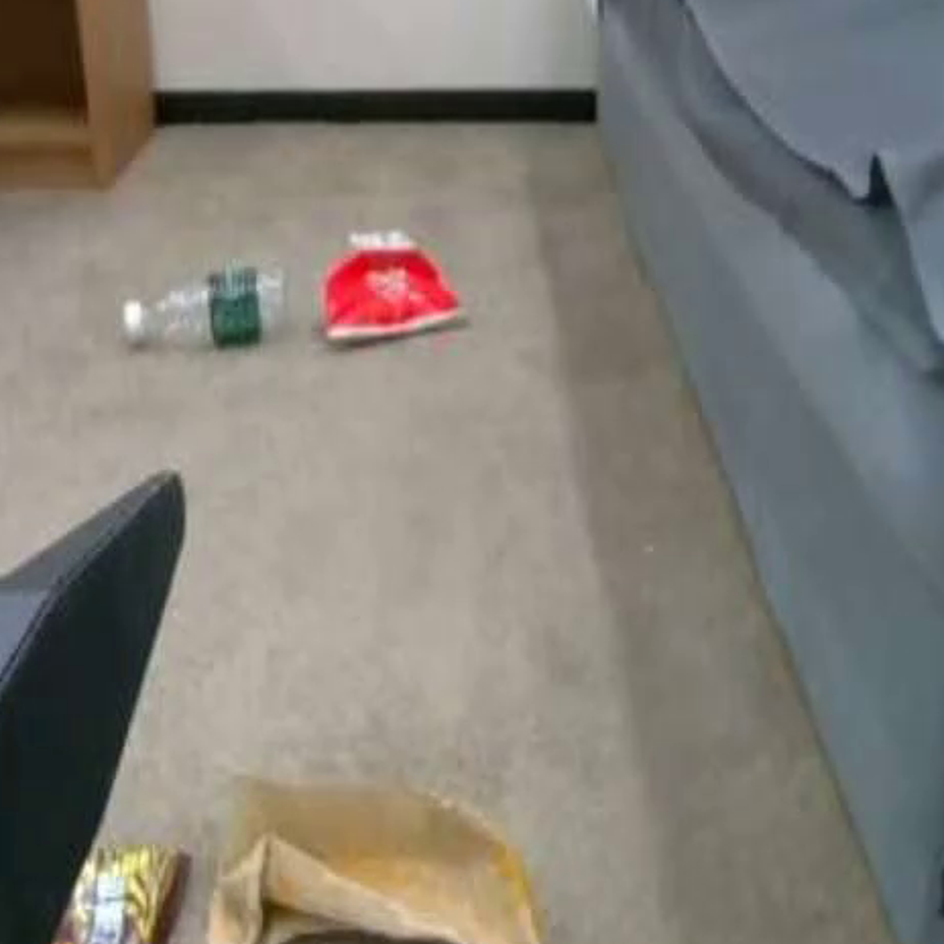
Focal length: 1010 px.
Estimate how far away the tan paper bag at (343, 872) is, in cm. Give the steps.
Physical size ~ 16.4 cm
Edge pixels: (219, 870), (526, 875)
Apparent size = sqrt((526 - 219)**2 + (875 - 870)**2) = 307 px
Depth = focal length * physical size / apparent size = 1010 * 16.4 / 307 = 54.0 cm
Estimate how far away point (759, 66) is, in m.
0.772
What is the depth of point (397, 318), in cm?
114.8
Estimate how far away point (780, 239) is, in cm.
66.5
